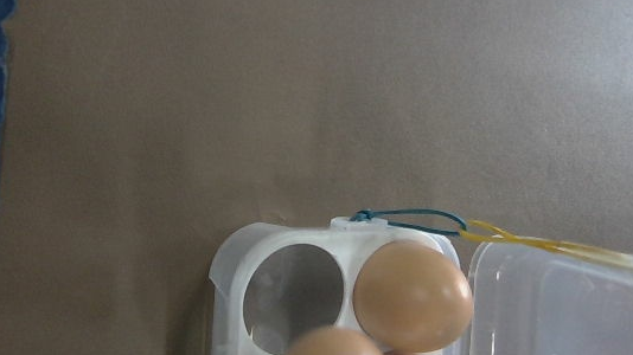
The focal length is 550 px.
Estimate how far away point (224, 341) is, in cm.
19.6
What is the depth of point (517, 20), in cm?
30.0
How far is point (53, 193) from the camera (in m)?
0.19
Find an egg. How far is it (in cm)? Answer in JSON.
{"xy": [411, 296], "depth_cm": 20.7}
